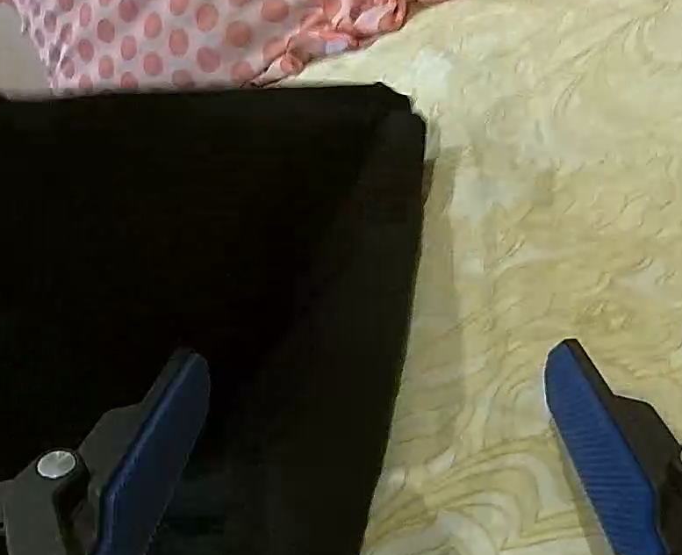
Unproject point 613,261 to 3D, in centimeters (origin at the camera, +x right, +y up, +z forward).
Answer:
(7.5, 0.3, 13.7)

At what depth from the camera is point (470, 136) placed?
227 millimetres

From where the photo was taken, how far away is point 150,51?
52.7cm

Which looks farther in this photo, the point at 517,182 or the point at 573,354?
the point at 517,182

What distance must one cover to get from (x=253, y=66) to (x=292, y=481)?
0.450m

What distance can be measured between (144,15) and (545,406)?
0.560 meters

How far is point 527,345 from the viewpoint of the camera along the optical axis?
0.448ft

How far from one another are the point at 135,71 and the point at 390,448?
0.543 meters

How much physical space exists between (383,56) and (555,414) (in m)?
0.329

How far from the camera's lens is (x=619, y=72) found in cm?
19.3

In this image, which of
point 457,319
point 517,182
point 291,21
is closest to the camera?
point 457,319

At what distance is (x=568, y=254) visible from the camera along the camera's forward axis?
0.149 meters

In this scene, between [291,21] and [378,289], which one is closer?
[378,289]

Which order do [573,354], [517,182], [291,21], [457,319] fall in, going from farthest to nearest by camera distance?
[291,21] → [517,182] → [457,319] → [573,354]

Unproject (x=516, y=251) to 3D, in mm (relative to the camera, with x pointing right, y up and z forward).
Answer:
(54, 7, 163)

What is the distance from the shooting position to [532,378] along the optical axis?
0.420 ft

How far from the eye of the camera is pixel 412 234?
189mm

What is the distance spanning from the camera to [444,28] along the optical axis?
34.8 cm

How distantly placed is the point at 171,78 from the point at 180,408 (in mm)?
514

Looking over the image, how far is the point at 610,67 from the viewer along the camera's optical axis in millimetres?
201

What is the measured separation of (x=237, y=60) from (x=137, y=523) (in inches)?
19.64

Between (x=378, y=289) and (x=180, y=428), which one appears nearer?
(x=180, y=428)

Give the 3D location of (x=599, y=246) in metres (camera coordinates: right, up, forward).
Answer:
(0.074, 0.008, 0.144)
